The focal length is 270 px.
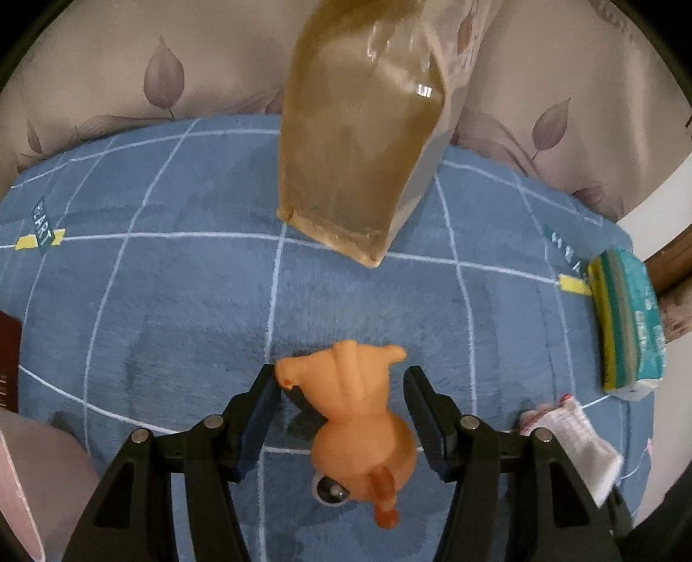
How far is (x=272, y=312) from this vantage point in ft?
0.483

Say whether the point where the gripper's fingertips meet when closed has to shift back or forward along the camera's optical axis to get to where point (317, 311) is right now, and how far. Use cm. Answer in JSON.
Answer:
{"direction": "forward", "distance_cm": 2.1}

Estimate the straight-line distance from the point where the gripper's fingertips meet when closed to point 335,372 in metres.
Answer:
0.032

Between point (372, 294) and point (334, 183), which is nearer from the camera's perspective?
point (334, 183)

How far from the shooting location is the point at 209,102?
202 mm

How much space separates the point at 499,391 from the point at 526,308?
76mm

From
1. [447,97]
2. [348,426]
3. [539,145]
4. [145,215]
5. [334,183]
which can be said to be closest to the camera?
[447,97]

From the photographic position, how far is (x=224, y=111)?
0.216 metres

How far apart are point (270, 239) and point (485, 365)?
0.536ft

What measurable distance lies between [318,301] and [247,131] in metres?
0.186

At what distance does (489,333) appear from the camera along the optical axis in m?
0.163

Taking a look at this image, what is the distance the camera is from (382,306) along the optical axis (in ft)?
0.523

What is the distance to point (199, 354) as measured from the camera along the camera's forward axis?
0.131 meters

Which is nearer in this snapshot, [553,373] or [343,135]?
[343,135]

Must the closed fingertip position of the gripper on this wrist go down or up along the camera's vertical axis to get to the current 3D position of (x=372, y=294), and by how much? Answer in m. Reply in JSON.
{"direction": "up", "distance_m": 0.037}

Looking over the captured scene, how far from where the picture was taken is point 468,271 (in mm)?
180

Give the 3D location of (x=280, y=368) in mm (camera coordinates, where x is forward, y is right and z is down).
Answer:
(103, -25, 29)

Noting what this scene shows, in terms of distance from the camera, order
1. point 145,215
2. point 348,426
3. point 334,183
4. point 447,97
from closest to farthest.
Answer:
1. point 447,97
2. point 348,426
3. point 334,183
4. point 145,215

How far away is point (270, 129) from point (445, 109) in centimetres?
20.0

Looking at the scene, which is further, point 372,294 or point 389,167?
point 372,294

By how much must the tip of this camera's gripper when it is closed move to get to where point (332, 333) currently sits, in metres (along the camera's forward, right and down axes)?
(0.018, -0.005, -0.015)

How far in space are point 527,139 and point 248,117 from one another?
32.6 centimetres

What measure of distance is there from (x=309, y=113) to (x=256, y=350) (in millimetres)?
121

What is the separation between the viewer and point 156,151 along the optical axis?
0.605 ft

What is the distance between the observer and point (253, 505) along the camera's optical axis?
0.103 m

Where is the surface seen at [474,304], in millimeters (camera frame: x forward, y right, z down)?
(170, 93, 5)

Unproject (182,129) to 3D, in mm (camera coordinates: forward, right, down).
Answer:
(200, -167, -177)
